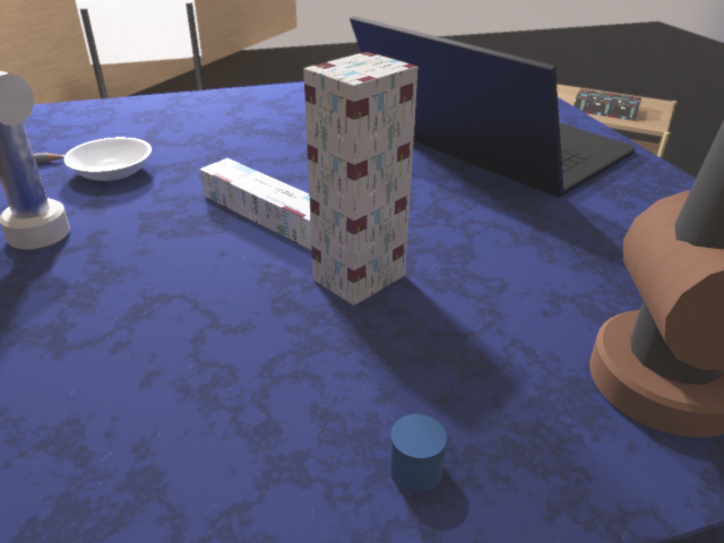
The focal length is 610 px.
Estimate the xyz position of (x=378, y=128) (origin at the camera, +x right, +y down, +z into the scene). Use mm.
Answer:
(14, -125, 535)

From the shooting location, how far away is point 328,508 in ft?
1.412

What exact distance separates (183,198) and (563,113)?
0.675 meters

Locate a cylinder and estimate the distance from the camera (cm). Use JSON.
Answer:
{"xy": [416, 453], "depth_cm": 42.4}

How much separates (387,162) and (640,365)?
27.8 cm

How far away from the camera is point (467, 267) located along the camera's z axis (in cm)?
68.0

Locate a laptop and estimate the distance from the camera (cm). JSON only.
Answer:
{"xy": [492, 110], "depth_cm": 78.0}

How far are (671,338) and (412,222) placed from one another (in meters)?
0.374

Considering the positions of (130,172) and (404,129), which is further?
(130,172)

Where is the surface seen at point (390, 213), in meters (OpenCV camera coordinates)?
(0.028, -0.057, 0.600)

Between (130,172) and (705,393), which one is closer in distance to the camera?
(705,393)

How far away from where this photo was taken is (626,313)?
55.8cm

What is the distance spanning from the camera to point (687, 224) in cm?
44.1

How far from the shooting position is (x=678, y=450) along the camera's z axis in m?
0.475

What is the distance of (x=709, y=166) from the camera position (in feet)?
1.382

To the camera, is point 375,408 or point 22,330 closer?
point 375,408

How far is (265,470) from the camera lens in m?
0.456

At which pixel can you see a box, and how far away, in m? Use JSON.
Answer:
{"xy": [360, 171], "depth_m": 0.542}

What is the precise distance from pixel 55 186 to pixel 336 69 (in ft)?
1.643

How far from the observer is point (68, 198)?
80.3 cm
